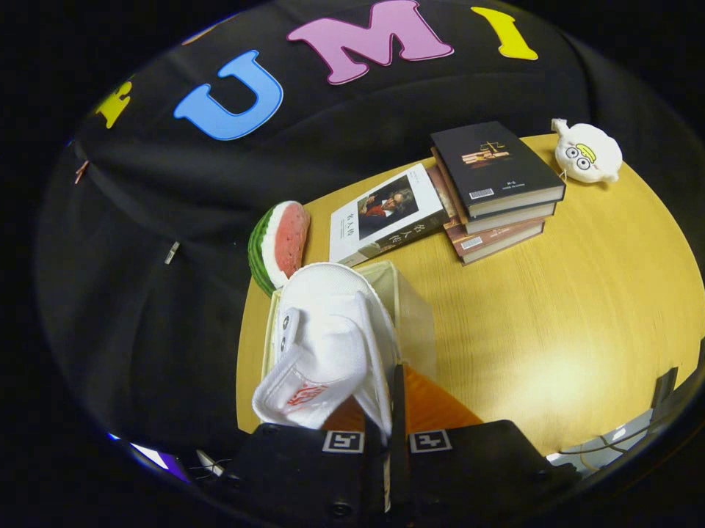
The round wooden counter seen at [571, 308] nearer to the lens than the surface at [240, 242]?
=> Yes
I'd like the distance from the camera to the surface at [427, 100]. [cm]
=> The surface at [427, 100] sits 49.1 centimetres from the camera.
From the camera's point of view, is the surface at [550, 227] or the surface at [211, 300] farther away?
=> Of the surface at [211, 300] and the surface at [550, 227], the more distant from the viewpoint is the surface at [211, 300].
